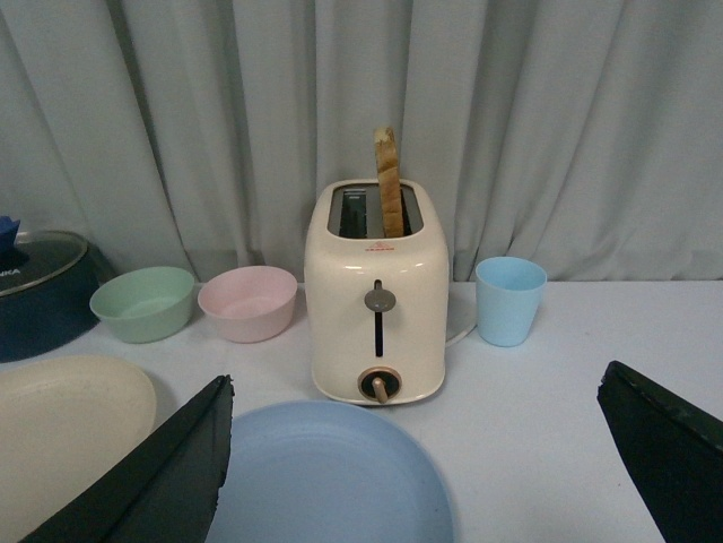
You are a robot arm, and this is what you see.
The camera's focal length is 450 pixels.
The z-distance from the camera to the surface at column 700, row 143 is 0.508 meters.
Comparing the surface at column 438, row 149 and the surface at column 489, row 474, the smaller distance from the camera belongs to the surface at column 489, row 474.
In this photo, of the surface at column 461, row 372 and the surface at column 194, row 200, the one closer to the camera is the surface at column 461, row 372.
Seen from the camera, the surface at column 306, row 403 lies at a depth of 0.419 meters.
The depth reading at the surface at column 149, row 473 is 0.072 meters.
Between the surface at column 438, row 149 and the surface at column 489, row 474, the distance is 0.335 meters.
